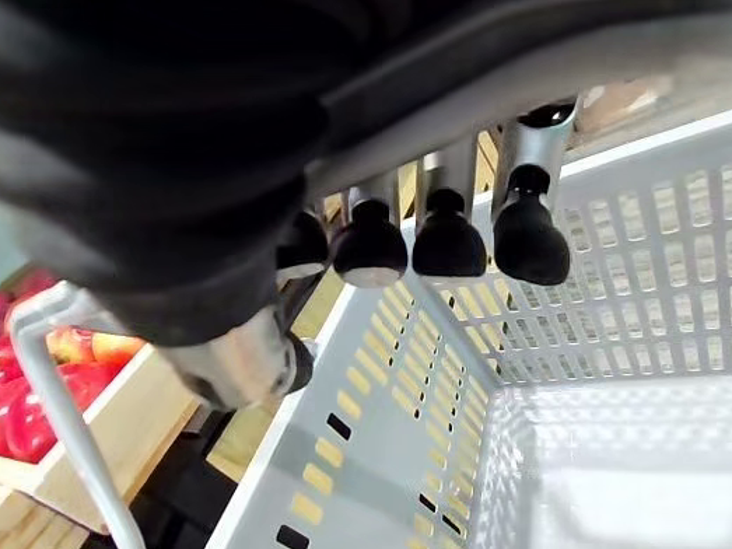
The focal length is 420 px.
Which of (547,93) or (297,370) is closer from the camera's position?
(547,93)

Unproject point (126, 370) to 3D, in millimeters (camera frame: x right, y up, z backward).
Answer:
(-197, -79, -352)

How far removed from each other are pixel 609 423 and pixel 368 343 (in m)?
0.20

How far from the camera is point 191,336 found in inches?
2.64

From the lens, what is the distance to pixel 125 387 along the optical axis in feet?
1.11

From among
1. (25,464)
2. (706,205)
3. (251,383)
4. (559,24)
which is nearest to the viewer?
(559,24)

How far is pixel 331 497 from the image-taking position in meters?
0.22

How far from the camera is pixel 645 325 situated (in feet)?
0.94

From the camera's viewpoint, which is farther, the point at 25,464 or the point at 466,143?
the point at 25,464

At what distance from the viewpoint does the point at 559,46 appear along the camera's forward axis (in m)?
0.06

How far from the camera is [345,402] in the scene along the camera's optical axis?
0.25 metres

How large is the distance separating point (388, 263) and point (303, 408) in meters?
0.13

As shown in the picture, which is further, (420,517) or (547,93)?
(420,517)

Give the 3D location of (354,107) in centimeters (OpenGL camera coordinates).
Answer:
(-0.2, 2.4, -6.1)

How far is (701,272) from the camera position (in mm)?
248

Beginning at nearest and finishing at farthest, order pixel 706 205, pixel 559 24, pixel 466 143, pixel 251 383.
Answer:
pixel 559 24 → pixel 251 383 → pixel 466 143 → pixel 706 205

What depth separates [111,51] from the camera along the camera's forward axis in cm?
4.0

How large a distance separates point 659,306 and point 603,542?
0.517 feet

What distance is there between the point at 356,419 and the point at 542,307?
0.518 feet

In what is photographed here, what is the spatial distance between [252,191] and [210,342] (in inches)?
1.13

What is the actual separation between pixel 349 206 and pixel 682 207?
0.20 metres

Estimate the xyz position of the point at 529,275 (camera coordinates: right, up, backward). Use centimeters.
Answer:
(4.2, 0.0, -10.9)

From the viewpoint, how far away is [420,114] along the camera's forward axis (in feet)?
0.20
